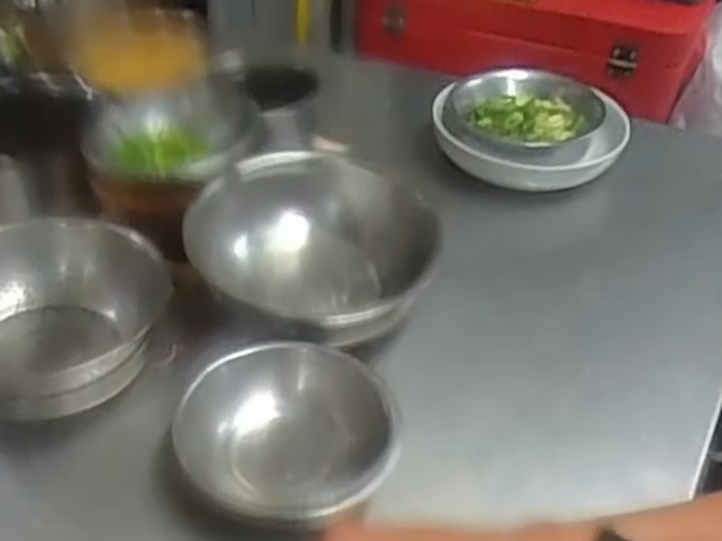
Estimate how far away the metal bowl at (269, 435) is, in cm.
69.4
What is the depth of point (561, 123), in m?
0.953
